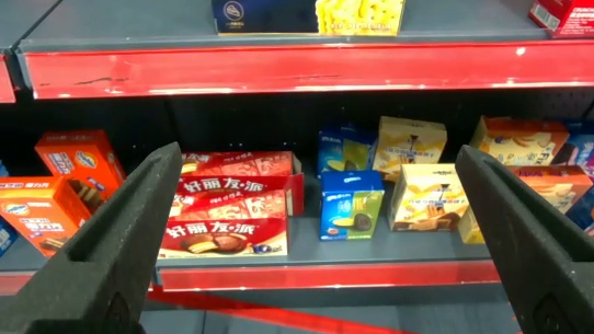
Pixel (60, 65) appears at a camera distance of 0.315 m.
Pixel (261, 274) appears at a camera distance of 0.624 m.
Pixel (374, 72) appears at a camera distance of 0.331 m.
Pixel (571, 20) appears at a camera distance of 0.311 m.
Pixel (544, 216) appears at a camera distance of 0.088 m.
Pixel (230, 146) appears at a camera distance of 0.780 m.
